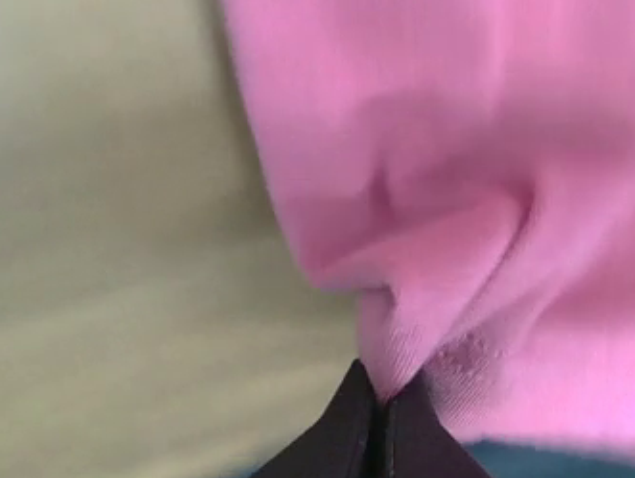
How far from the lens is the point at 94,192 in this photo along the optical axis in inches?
6.54

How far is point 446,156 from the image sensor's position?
171mm

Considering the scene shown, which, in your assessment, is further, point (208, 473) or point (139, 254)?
point (208, 473)

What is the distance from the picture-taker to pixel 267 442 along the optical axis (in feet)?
0.734

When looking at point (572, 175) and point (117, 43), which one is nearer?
point (117, 43)

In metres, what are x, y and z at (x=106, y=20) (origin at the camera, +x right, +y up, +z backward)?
(-0.039, 0.040, -0.148)

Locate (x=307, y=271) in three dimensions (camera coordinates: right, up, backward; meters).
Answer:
(-0.002, -0.008, -0.179)

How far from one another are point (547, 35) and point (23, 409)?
153 millimetres

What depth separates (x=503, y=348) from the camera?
0.165m

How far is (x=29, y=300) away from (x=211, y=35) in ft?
0.238

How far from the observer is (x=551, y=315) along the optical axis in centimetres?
17.0

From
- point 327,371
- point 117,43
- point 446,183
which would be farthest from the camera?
point 327,371

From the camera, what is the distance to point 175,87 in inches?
6.22

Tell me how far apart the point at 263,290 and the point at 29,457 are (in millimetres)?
75

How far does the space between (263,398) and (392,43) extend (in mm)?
106

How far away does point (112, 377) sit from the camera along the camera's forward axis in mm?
195

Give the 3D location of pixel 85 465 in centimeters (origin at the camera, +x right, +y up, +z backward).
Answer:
(-6.2, -6.2, -20.9)

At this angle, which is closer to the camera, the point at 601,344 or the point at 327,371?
the point at 601,344

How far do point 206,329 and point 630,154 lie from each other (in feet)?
0.374

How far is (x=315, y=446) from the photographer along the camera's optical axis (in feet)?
0.317

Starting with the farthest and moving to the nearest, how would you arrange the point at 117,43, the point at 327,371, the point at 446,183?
the point at 327,371
the point at 446,183
the point at 117,43

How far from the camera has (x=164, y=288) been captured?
184mm
